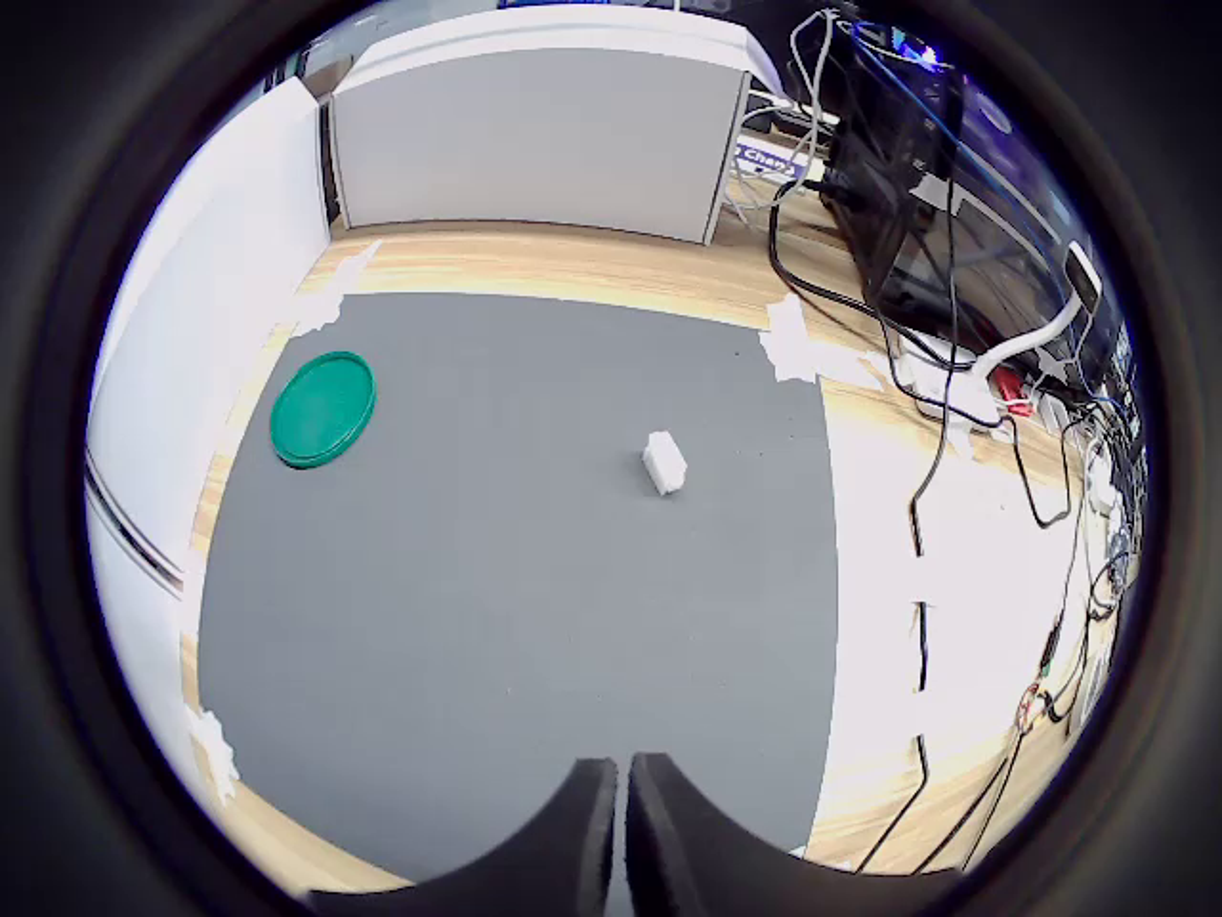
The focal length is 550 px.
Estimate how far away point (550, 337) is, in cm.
33.6
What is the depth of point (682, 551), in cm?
27.4
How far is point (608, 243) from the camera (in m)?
0.392
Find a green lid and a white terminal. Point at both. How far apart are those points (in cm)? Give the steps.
Green lid: pixel (325, 405), depth ≈ 29.5 cm
White terminal: pixel (663, 459), depth ≈ 27.6 cm
Gap in the image plane ≈ 21.3 cm
Depth gap = 29.5 − 27.6 = 1.9 cm
Distance = √(gap in the image plane² + depth gap²) = √(21.3² + 1.9²) = 21.4 cm
